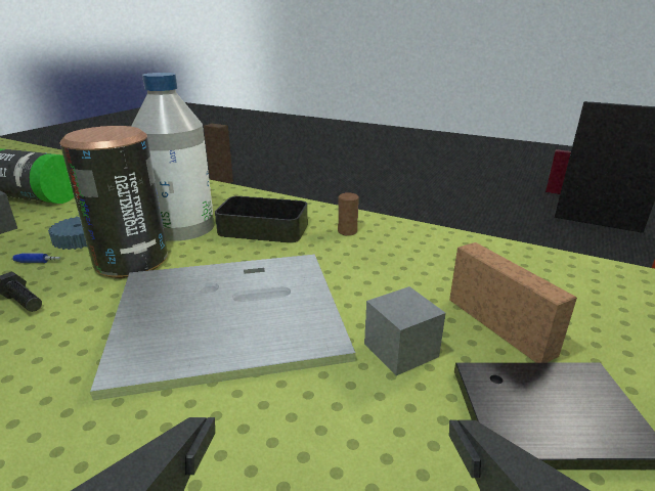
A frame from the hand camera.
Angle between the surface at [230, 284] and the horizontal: 0°
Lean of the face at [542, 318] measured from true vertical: 0°
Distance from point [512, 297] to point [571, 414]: 0.083 m
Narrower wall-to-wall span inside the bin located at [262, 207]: 0.051 m
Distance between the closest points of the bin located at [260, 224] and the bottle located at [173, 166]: 0.009 m
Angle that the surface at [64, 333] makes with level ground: 0°
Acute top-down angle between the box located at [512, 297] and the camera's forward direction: 29°
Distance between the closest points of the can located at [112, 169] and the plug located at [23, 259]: 0.033 m
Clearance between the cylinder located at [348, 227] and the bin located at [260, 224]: 0.036 m
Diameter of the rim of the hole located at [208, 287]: 0.017 m
